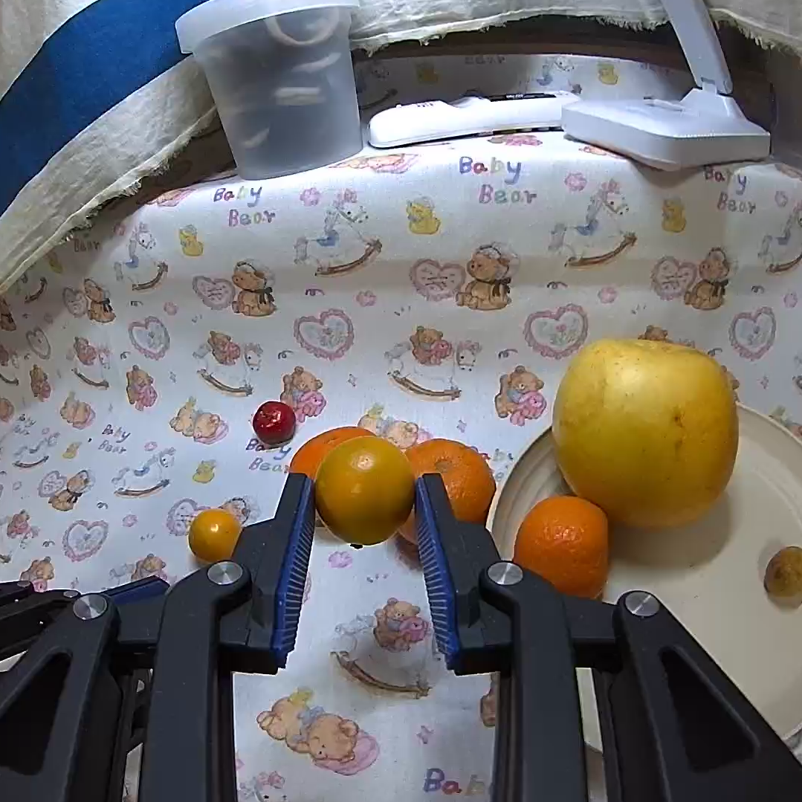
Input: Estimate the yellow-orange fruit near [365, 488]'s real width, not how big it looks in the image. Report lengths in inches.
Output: 1.1
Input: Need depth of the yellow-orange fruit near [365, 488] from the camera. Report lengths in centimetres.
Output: 11.4
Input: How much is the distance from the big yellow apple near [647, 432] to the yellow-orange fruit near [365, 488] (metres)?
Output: 0.103
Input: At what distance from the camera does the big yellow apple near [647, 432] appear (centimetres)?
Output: 13.8
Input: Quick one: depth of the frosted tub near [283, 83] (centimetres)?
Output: 20.0
